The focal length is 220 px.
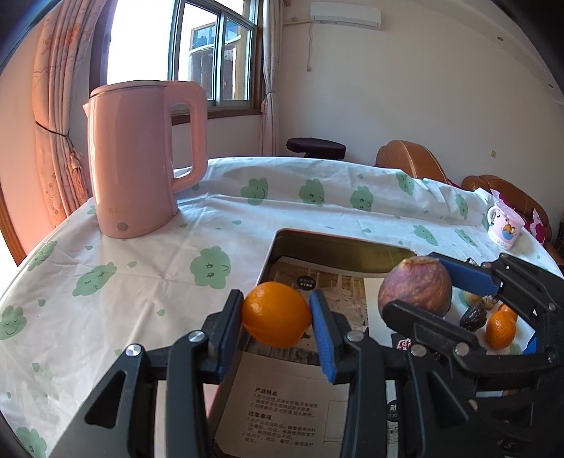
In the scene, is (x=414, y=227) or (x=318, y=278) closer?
(x=318, y=278)

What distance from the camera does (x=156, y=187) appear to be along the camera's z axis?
0.260 m

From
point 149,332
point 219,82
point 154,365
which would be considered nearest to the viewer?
point 154,365

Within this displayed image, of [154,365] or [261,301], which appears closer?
[154,365]

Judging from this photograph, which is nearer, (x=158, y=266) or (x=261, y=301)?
(x=261, y=301)

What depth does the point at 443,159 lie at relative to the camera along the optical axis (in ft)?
6.018

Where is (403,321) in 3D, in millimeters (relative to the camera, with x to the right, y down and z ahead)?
(63, 40, 88)

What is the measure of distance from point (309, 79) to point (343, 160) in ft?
3.424

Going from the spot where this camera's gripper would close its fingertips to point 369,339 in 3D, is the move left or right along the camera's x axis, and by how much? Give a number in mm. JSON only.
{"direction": "right", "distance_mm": 37}

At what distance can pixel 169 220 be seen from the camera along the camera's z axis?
302 millimetres

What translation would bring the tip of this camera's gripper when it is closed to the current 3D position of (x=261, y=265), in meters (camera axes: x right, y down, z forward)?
(-0.016, -0.008, 0.101)

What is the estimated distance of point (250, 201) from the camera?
1.091 feet

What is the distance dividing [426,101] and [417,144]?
1.114 m

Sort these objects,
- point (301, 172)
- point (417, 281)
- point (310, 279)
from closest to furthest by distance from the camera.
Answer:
point (417, 281) < point (310, 279) < point (301, 172)

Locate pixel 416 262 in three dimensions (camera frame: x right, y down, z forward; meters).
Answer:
(0.076, 0.012, 0.098)

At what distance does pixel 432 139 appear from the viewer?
1.782m

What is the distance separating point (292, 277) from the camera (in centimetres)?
21.4

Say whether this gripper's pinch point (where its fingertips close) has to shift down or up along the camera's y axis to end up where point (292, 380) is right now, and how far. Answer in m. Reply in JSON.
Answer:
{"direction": "down", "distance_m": 0.064}

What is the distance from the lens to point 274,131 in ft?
6.924

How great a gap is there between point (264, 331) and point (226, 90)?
81.60 inches

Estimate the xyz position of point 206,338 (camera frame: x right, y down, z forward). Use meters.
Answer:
(-0.027, 0.038, 0.076)

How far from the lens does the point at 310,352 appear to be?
14.9cm

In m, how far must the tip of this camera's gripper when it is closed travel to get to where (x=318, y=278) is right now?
0.095

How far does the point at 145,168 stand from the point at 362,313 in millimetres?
306

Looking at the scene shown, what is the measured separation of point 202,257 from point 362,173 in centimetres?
32.1

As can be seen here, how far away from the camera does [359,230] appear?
298 mm

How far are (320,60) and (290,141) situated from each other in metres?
1.131
